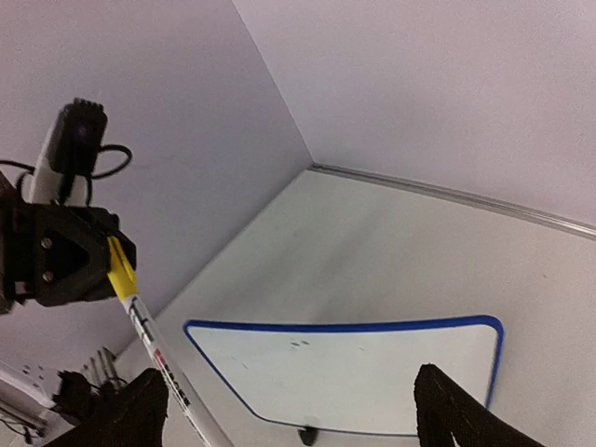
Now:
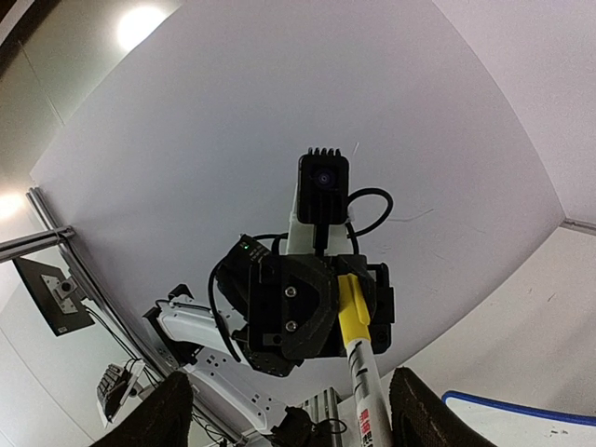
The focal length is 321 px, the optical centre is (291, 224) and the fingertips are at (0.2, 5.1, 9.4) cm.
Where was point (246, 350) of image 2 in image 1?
[2, 302]
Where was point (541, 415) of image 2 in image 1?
[280, 330]
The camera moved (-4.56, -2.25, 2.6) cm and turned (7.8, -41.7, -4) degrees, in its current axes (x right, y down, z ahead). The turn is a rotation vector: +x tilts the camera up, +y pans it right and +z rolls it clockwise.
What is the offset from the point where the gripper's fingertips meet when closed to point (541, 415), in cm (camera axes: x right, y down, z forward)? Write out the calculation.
In image 1: (280, 330)
Lens distortion: too large to triangulate
Depth ~ 16.5 cm
Right of the camera ~ 19.4 cm
Down from the camera ~ 14.8 cm
Offset = (right, down, depth) - fingertips = (19.4, 14.8, 16.5) - (0.2, 5.1, 9.4) = (19.2, 9.7, 7.1) cm
If I closed now, would that point be between the fingertips? no
